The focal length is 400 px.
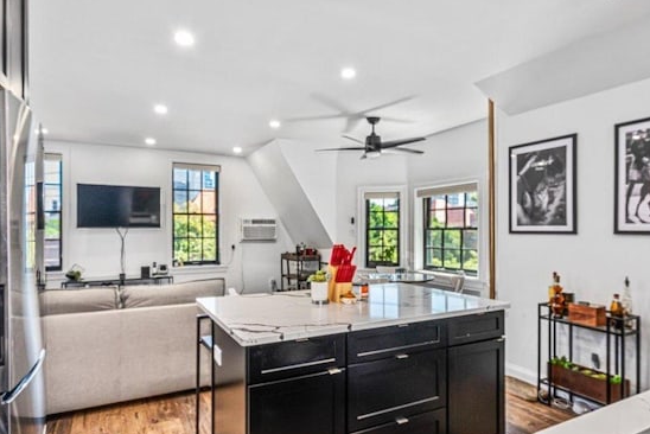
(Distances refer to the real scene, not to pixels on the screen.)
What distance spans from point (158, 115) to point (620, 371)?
16.7 ft

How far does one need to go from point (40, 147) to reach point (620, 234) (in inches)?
149

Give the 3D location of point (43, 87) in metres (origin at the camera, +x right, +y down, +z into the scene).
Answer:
(-2.66, -1.22, 3.80)

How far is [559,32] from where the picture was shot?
2.79 meters

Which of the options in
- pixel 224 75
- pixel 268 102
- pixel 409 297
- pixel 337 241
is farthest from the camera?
pixel 337 241

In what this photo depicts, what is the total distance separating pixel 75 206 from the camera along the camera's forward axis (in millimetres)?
6123

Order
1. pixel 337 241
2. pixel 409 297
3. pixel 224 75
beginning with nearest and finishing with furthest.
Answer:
pixel 409 297
pixel 224 75
pixel 337 241

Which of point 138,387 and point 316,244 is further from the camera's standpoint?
point 316,244

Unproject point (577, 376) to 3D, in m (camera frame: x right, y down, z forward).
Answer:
(1.95, 1.24, 3.11)

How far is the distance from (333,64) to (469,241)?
10.6 feet

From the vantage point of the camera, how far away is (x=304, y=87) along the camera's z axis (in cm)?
384

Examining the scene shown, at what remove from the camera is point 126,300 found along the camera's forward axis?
332 cm

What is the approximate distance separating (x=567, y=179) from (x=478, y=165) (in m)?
1.89

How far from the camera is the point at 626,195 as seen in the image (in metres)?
2.94

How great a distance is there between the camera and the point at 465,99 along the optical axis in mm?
4262

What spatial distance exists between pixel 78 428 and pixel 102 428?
0.17m

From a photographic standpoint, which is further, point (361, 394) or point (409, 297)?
point (409, 297)

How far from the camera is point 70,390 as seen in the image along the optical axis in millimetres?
2967

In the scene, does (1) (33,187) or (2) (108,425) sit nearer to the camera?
(1) (33,187)

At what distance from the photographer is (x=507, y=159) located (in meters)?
3.88

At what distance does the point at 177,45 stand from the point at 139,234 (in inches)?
173

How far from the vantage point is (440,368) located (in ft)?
7.41

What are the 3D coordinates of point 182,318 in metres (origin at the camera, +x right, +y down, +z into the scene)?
(-1.20, 0.85, 3.33)
